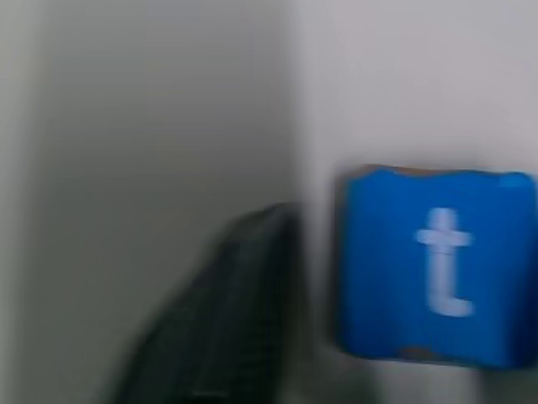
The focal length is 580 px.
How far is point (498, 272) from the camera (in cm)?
9.3
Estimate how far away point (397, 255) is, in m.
0.093
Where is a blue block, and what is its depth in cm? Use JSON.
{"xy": [441, 246], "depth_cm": 9.3}
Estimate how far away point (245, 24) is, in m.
0.132
